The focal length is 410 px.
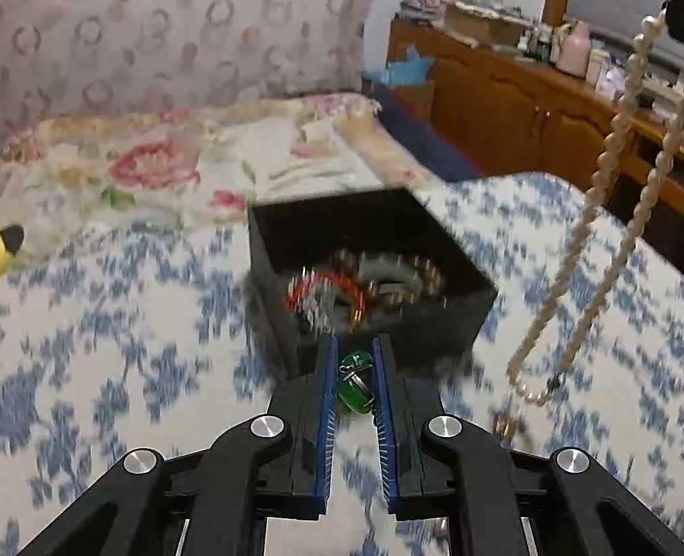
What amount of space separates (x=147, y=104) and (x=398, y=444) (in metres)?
2.119

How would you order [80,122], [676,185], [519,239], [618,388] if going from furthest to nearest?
[80,122]
[676,185]
[519,239]
[618,388]

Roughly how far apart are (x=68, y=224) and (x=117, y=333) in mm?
670

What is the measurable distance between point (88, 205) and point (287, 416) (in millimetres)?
938

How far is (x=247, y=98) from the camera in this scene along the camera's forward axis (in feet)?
6.464

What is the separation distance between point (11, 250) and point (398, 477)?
670 millimetres

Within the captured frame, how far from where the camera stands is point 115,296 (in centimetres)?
28.1

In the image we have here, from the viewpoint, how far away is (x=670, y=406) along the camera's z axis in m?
0.236

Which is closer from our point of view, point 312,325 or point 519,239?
point 312,325

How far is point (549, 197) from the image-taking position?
1.485 feet

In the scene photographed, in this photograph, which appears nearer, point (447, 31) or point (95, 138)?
point (95, 138)

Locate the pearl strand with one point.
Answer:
(588,214)

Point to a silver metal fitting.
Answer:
(357,382)

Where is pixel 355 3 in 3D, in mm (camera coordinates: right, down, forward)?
(62, -1414, 1806)

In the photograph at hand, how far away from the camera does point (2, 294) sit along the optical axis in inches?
10.30

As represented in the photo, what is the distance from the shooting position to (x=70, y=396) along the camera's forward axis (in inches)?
8.44

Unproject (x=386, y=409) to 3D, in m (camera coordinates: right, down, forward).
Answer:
(0.010, 0.030, 0.090)

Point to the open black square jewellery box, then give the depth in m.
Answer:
[463,307], 0.235 m

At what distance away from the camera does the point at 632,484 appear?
19.4 cm

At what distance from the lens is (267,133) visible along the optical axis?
1.169m
